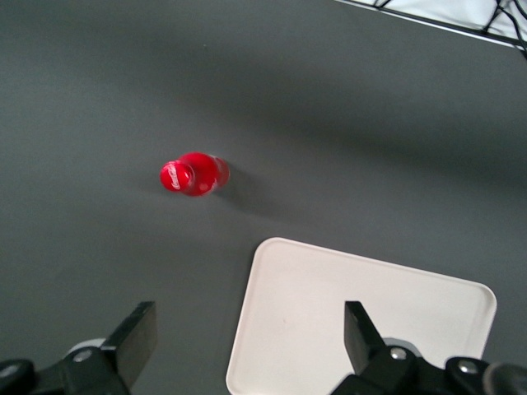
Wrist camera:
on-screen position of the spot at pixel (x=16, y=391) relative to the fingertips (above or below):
Below.
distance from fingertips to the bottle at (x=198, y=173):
0.207 meters.
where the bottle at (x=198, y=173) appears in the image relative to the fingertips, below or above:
Above.
